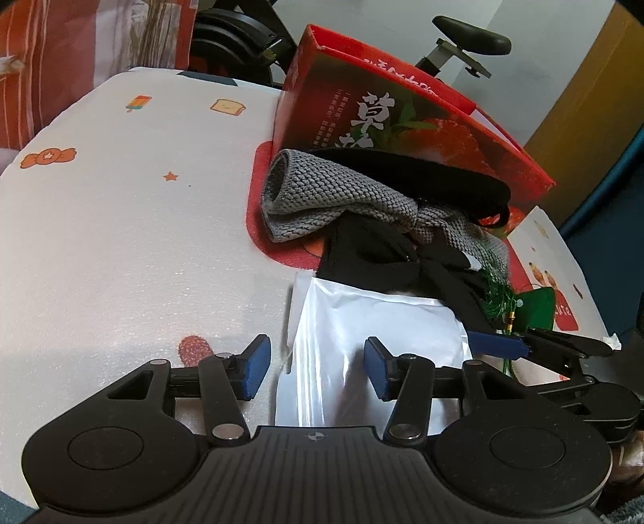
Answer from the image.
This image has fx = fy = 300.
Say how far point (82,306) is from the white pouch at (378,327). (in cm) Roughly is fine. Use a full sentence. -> A string stretched from point (82,306) to the white pouch at (378,327) would measure 18 centimeters.
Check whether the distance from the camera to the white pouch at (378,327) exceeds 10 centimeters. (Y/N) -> Y
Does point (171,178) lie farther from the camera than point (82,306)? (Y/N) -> Y
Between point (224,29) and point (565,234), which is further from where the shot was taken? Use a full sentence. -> Looking at point (565,234) and point (224,29), the one further back is point (565,234).
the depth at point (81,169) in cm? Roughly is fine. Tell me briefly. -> Along the camera's viewing axis, point (81,169) is 18 centimeters out.
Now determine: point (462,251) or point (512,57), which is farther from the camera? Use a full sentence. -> In terms of distance to the camera, between point (462,251) and point (512,57) the larger belongs to point (512,57).
